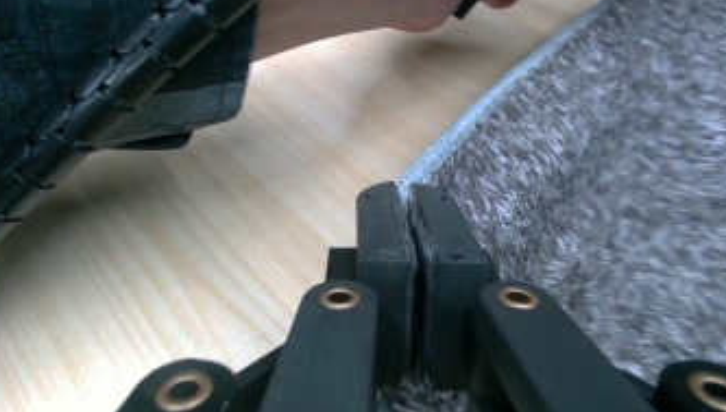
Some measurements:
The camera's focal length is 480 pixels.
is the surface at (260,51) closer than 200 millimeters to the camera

yep

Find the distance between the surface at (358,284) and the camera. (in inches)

Roughly 2.9 inches from the viewpoint.

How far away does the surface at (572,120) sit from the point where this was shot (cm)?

16.9 centimeters.

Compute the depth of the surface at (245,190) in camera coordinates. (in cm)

Close to 16.4 centimeters.

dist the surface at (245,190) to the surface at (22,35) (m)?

Around 0.076 meters.

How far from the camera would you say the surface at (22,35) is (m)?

Its depth is about 0.107 meters.

